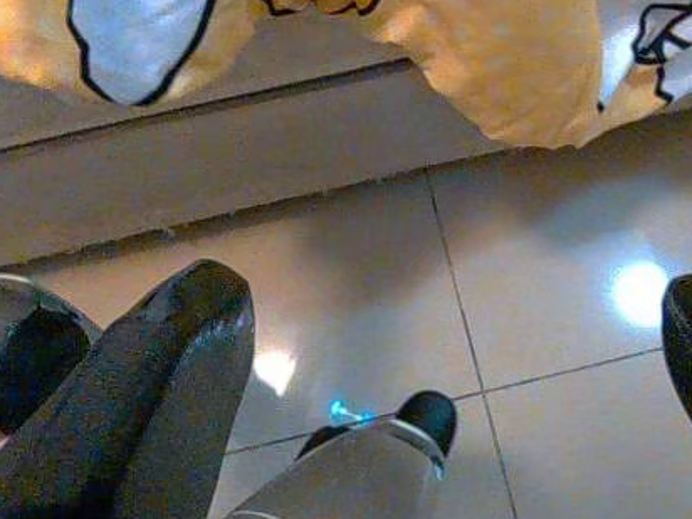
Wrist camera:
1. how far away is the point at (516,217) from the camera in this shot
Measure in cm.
72.6 centimetres or so.
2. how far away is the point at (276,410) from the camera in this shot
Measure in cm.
The depth is 70.9 centimetres.
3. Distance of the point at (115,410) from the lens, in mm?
I'd estimate 67 millimetres.
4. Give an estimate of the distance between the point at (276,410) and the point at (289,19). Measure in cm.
Just about 42.6 centimetres.
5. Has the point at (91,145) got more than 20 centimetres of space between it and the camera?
yep
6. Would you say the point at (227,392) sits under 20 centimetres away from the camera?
yep
